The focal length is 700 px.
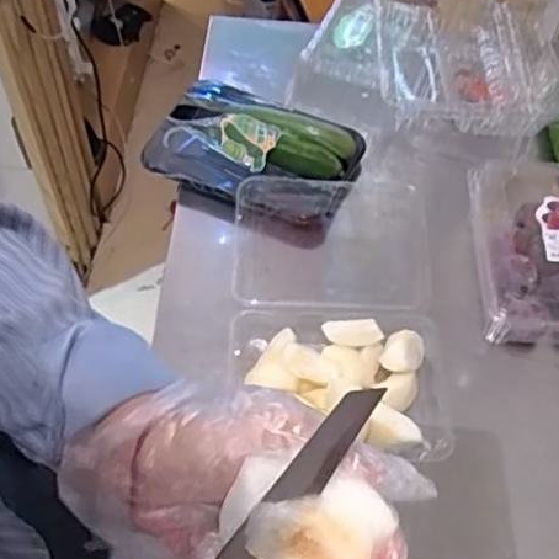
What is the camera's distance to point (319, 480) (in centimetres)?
27.8

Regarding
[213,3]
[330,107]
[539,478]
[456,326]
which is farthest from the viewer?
[213,3]

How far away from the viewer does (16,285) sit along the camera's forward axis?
0.34m

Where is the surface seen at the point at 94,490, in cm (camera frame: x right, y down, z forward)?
(-7.9, 9.0, 29.8)

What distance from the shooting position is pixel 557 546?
1.760ft

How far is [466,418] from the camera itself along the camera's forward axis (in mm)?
581

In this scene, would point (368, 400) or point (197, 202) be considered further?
point (197, 202)

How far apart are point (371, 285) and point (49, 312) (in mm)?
364

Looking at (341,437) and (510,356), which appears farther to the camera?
(510,356)

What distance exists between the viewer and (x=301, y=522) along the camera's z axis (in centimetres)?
27.3

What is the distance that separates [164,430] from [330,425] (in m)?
0.07

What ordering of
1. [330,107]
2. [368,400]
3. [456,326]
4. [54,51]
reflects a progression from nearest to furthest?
[368,400]
[456,326]
[330,107]
[54,51]

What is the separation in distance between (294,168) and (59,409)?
423 millimetres

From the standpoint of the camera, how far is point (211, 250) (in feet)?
2.25

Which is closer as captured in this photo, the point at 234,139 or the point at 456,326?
the point at 456,326

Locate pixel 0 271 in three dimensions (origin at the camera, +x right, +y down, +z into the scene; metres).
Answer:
(-0.138, -0.004, 0.349)

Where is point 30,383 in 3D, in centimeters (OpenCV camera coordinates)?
(-11.5, 4.8, 32.3)

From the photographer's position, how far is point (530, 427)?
1.924 ft

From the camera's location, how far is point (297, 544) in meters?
0.28

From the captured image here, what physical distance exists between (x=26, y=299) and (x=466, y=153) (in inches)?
20.52

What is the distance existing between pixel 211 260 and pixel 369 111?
24.4 cm

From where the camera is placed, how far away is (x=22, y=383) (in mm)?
325

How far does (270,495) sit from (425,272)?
0.40m
